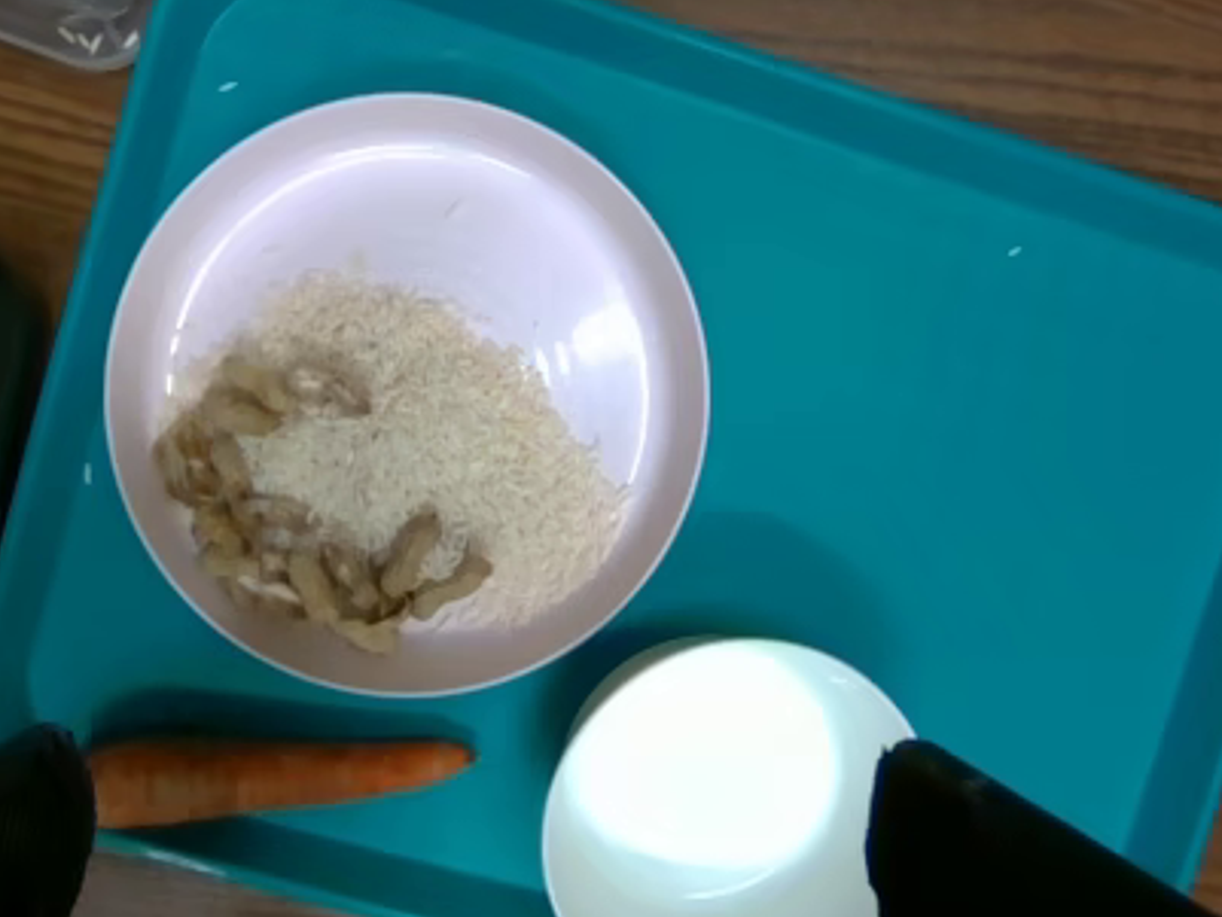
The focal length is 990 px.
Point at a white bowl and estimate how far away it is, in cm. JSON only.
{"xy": [425, 193], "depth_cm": 31.5}
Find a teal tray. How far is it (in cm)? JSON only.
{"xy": [1034, 348], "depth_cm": 33.6}
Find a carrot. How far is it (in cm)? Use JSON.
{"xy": [166, 781], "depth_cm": 30.0}
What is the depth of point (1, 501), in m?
0.32
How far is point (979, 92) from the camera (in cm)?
33.2
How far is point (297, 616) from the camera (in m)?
0.31
